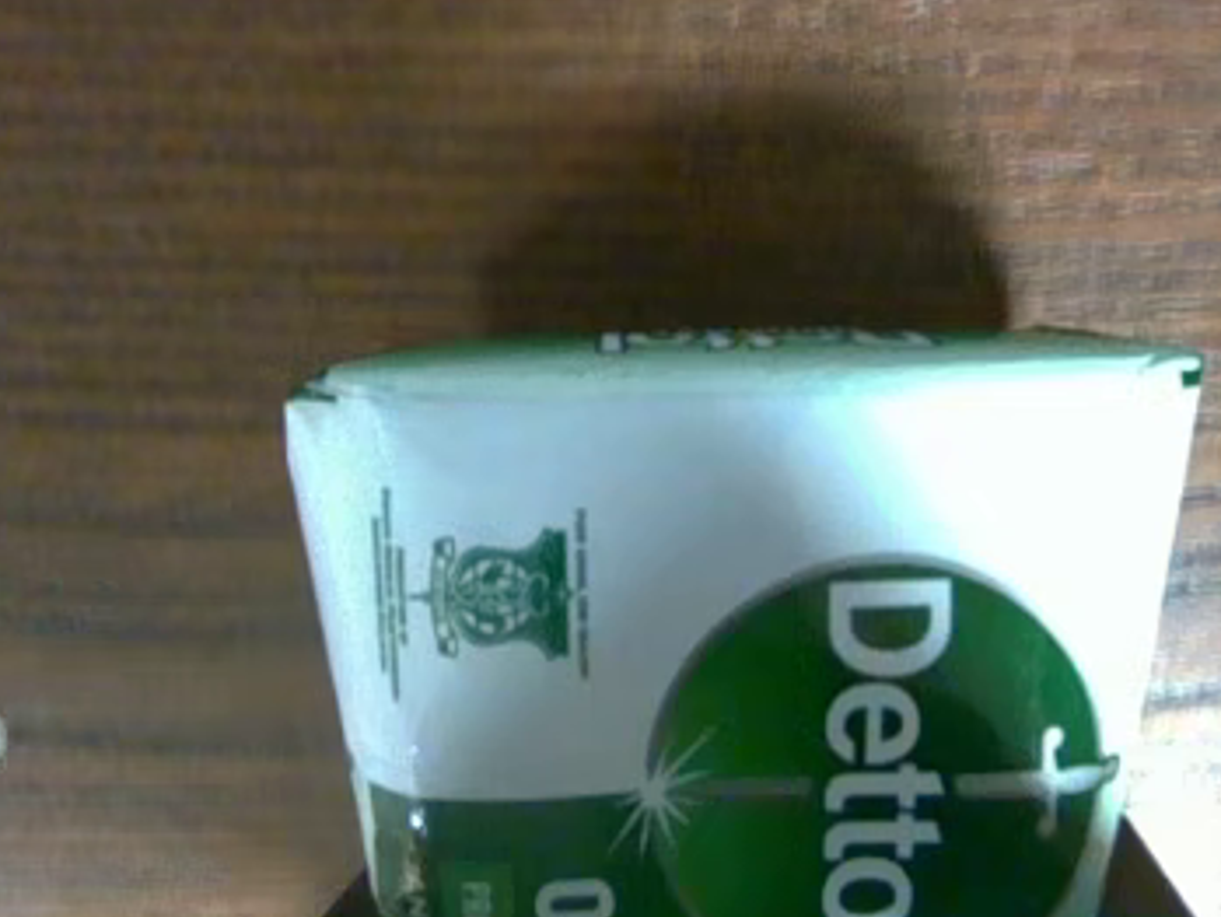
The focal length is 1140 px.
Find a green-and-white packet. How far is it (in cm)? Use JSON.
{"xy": [743, 568], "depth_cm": 6.7}
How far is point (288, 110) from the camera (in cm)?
9.0
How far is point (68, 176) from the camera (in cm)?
9.0
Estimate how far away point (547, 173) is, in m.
0.091
